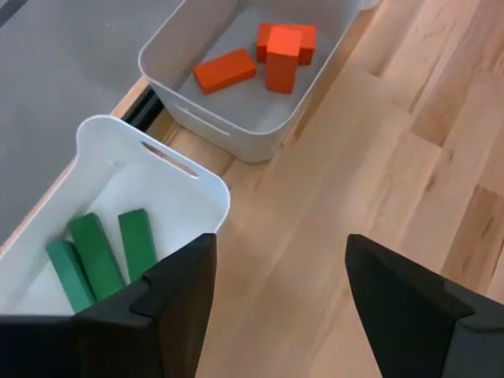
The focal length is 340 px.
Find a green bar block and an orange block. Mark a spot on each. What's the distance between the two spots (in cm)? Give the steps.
Green bar block: pixel (93, 250), depth ≈ 29.7 cm
Orange block: pixel (227, 69), depth ≈ 35.5 cm
Difference in the image plane ≈ 21.1 cm
Depth difference = 35.5 - 29.7 = 5.8 cm
Distance = sqrt(difference in the image plane^2 + depth difference^2) = sqrt(21.1^2 + 5.8^2) = 21.9 cm
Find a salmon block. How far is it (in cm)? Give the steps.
Location: (282, 53)
Edge pixels: (277, 92), (286, 28)
Span in the image = sqrt((286 - 277)^2 + (92 - 28)^2) = 65 px
Actual span ≈ 6.2 cm
Depth = focal length * actual span / span in the image = 340 * 6.2 / 65 = 32.4 cm
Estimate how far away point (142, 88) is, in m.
0.35
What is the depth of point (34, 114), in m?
1.26
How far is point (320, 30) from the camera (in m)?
0.38
